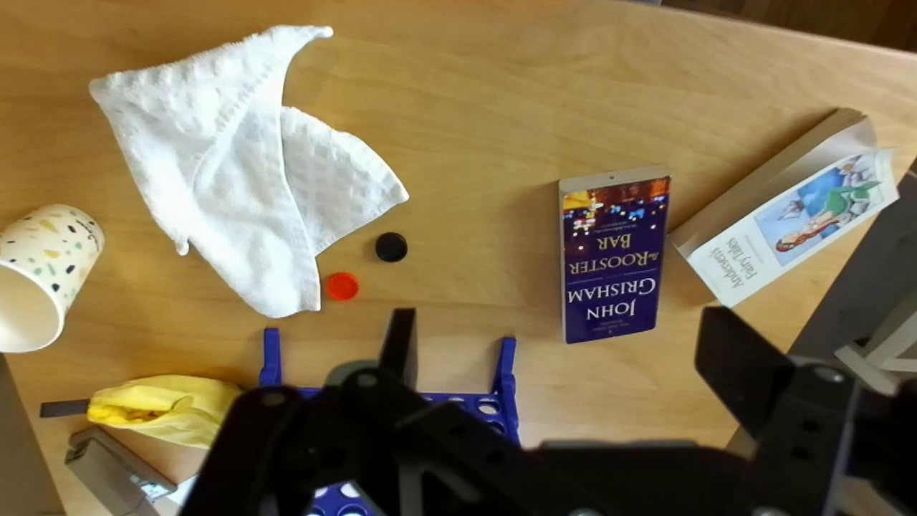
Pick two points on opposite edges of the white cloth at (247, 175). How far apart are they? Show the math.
Physical span ≈ 17.4 cm
Opposite edges: (154, 219), (342, 131)
Span in pixels = √((342 − 154)² + (219 − 131)²) = 208 px
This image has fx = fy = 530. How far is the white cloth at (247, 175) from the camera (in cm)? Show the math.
Depth = focal length × physical span ÷ span in pixels = 530 × 17.4 ÷ 208 = 44.3 cm
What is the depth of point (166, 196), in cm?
43.3
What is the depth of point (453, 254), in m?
0.54
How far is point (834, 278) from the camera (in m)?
0.61
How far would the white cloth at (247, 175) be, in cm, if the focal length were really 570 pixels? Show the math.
Depth = focal length × physical span ÷ span in pixels = 570 × 17.4 ÷ 208 = 47.7 cm
